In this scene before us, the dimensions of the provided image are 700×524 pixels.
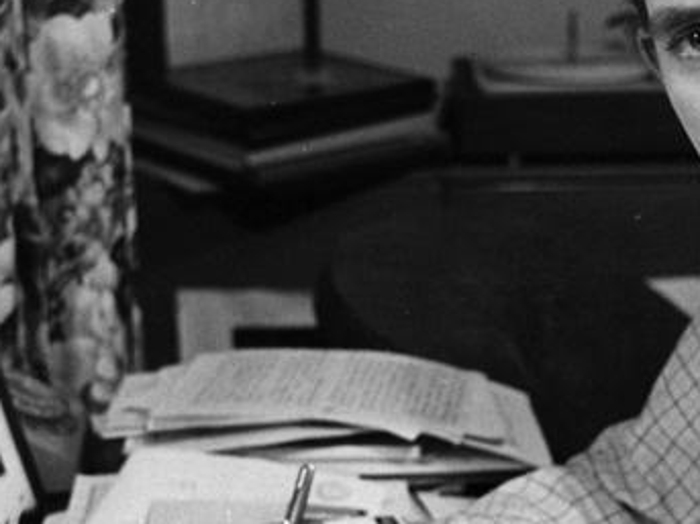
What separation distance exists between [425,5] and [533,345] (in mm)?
1794

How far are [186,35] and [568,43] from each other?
70 centimetres

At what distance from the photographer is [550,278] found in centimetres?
188

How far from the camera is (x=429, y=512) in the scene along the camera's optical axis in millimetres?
1289

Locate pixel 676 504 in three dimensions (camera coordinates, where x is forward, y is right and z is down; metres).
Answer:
(1.23, 0.23, 0.17)

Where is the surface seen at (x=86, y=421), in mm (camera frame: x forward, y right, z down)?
(1575, -228, 139)

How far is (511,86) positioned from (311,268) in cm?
44

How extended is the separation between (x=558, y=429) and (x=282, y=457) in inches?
11.5

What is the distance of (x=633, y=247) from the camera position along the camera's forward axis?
78.1 inches

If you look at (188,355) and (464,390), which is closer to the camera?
(464,390)

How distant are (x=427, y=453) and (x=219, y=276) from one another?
145 centimetres

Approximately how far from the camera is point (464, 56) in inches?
130

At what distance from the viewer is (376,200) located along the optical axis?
2740mm

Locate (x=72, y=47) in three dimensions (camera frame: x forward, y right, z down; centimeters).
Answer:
(174, -27, -21)

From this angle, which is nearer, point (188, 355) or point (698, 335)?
point (698, 335)

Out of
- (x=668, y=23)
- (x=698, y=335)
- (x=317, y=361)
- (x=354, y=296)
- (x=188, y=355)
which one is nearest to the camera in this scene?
(x=668, y=23)

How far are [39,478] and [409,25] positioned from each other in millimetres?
2178

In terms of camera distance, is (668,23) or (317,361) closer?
(668,23)

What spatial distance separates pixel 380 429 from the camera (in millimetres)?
1342

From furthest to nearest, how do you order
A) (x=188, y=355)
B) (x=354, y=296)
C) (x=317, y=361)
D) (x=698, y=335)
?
(x=188, y=355)
(x=354, y=296)
(x=317, y=361)
(x=698, y=335)

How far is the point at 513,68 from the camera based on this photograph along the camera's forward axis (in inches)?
114

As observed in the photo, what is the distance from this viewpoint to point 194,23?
293 cm

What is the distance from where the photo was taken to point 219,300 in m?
2.86
